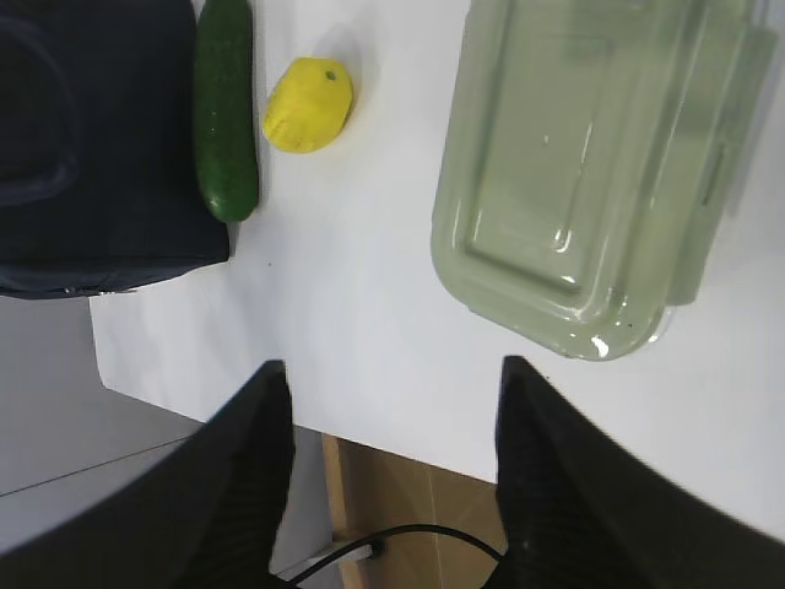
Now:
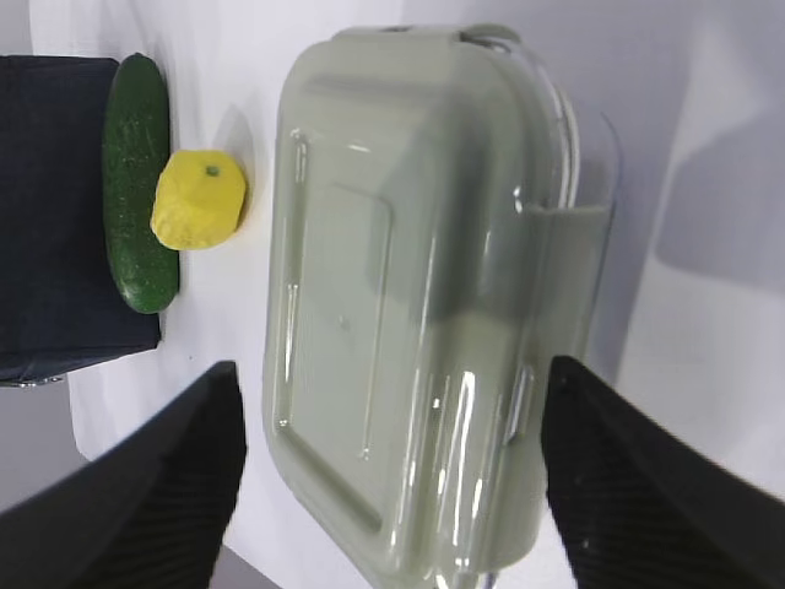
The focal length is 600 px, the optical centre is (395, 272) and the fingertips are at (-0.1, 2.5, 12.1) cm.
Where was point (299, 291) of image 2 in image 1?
[495, 129]
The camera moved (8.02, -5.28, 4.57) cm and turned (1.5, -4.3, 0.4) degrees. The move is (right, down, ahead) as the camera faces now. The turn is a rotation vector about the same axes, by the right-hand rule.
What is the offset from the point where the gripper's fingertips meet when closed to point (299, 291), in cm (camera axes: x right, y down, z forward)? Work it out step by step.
In image 1: (495, 129)
Lens distortion: small
With the camera's turn undone = (495, 129) rotated by (-1.5, 4.3, -0.4) degrees = (540, 143)
Disparity in x = 540 - 299 = 241 px
Pixels from centre = 540 - 395 = 145 px
Depth = (focal length * move right - pixels from centre * move ahead) / disparity = (600 * 8.02 - 145 * 4.57) / 241 = (4812 - 662.65) / 241 = 4149.35 / 241 = 17.2 cm
Right of the camera = (x - centre x) * depth / focal length = (299 - 395) * 17.2 / 600 = -2.8 cm
Down from the camera = (y - centre y) * depth / focal length = (291 - 272) * 17.2 / 600 = 0.5 cm
From the fingertips = (right, down, depth) - fingertips = (-2.8, 0.5, 17.2) - (-0.1, 2.5, 12.1) = (-2.7, -2.0, 5.1) cm
Is that point where the fingertips would close? no
